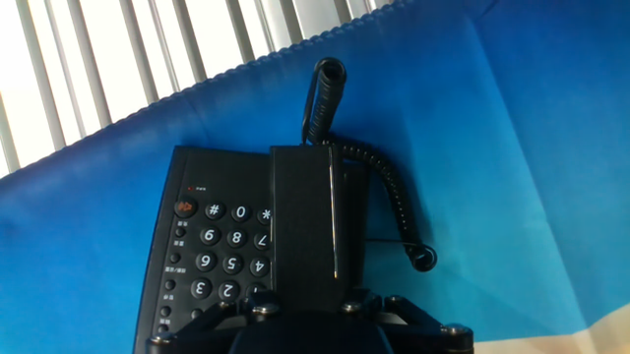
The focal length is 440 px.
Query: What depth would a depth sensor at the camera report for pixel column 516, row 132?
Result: 0.329 m
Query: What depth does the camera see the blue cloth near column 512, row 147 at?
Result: 0.329 m
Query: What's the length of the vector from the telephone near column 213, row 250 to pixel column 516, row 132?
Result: 0.234 m
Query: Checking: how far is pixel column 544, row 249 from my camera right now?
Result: 0.327 m
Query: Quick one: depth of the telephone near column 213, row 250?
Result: 0.299 m
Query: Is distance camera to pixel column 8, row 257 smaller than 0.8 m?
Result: yep
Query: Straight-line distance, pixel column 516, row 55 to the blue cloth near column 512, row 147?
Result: 0.069 m
